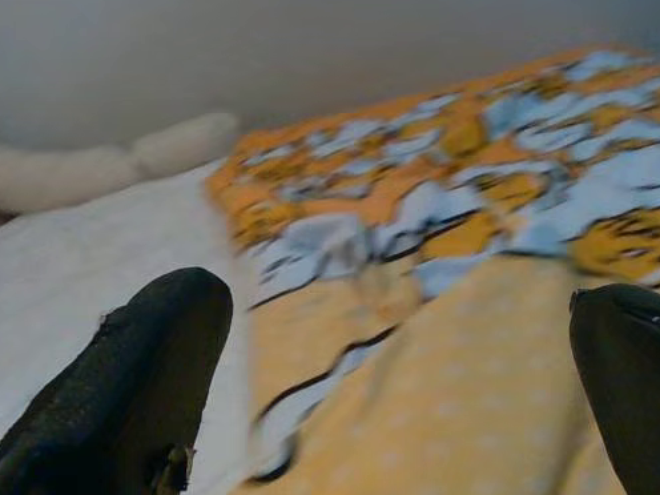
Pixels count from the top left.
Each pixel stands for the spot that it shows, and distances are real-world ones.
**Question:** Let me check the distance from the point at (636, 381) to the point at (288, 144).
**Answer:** Around 110.4 cm

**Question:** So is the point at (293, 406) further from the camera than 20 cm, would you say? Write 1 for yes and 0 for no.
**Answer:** 1

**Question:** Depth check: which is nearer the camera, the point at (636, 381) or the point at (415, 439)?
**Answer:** The point at (636, 381)

